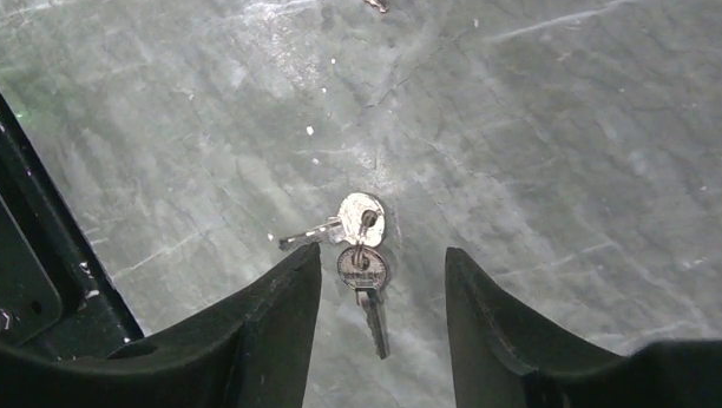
- What is the distance between the camera and the spot at (518,258)? I need it in centimeters.
- 16.9 centimetres.
- Which of the two, the spot at (245,93) or the spot at (139,243), is further from the camera?
- The spot at (139,243).
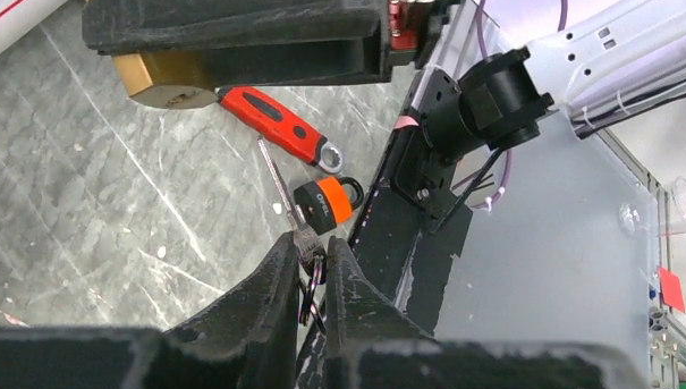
- What is the distance between the camera and the spot at (543,14)? I need it in centimeters.
- 71.2 centimetres.
- Which of the two, the spot at (186,383) or the spot at (246,83), is further from the camera?
- The spot at (246,83).
